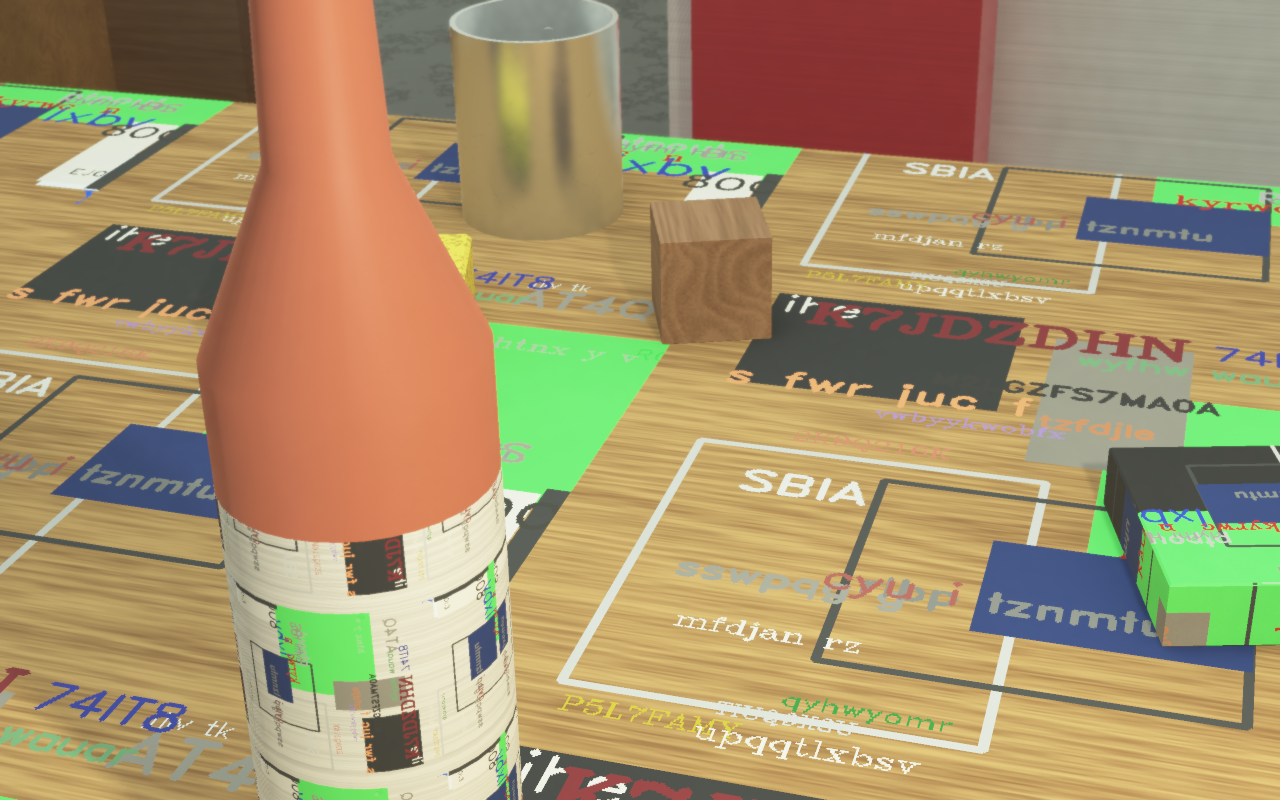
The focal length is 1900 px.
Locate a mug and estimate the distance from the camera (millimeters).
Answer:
(538, 117), 1006 millimeters

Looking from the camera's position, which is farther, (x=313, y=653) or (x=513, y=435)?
(x=513, y=435)

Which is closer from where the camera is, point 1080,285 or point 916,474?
point 916,474

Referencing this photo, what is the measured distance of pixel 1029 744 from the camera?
63.6 centimetres

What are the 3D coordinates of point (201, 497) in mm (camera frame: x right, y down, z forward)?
(-184, 41, 796)

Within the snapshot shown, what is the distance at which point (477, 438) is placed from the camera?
48.3cm

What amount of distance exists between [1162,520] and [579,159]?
1.395ft

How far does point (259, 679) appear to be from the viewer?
1.658 feet

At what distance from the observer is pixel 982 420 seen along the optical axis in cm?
84.1

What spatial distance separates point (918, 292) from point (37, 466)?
1.428 feet

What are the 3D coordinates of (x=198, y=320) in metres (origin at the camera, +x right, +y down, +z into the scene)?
(-0.222, -0.040, 0.955)

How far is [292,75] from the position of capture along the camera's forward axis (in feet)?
1.45

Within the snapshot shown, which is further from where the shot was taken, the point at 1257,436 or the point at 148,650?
the point at 1257,436

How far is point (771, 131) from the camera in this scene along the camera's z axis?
82.38 inches

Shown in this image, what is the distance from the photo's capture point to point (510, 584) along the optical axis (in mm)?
731

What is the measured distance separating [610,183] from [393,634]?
0.59 m

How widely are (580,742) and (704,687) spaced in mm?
52

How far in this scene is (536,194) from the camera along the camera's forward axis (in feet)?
3.37
